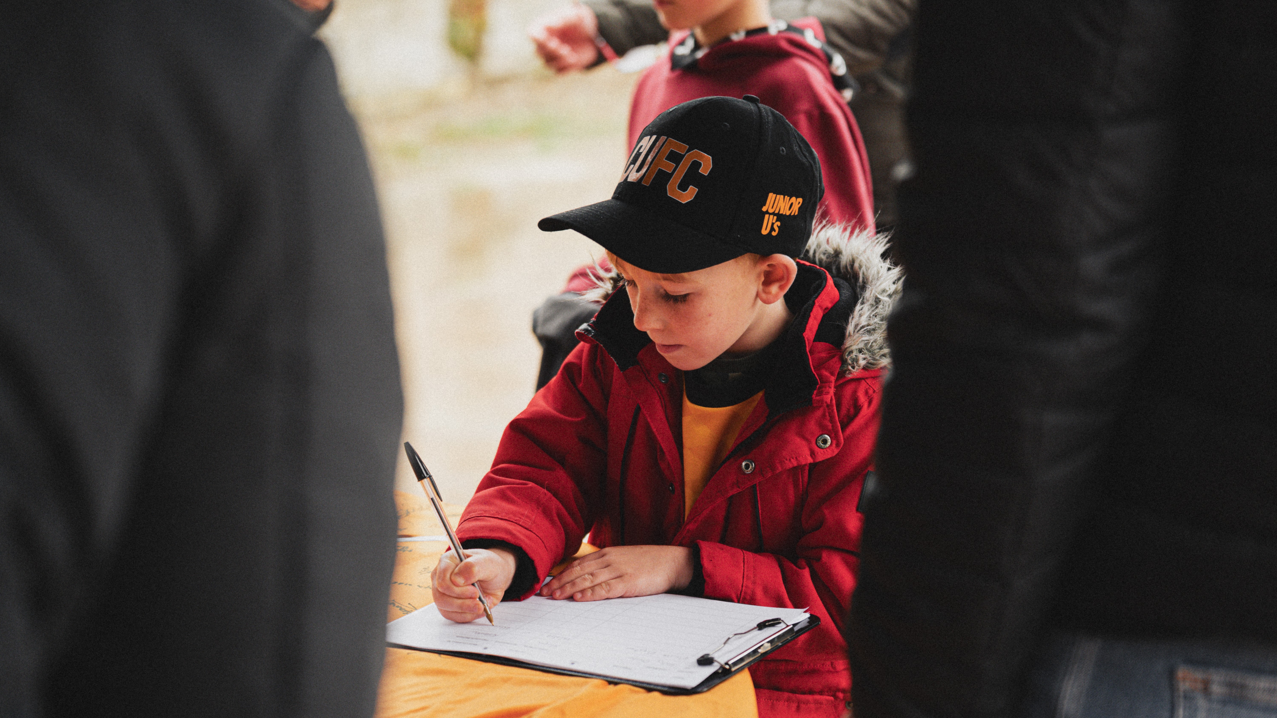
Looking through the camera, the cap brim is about 103.2 centimetres away.
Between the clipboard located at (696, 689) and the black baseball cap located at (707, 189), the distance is 37.1 centimetres.
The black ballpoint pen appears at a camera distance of 95.9 centimetres.
